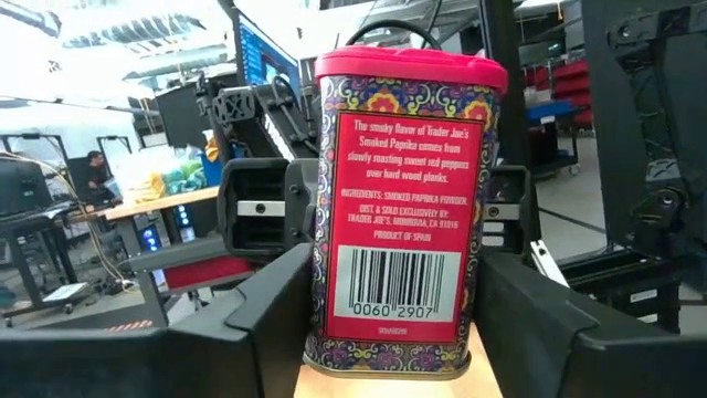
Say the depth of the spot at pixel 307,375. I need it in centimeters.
50.9

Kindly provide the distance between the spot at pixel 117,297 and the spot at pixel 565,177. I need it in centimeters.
540.8

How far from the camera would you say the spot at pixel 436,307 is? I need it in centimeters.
8.7

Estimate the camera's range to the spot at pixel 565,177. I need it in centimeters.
463.5

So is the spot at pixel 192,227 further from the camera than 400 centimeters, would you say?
No

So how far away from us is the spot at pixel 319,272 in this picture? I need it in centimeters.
9.0

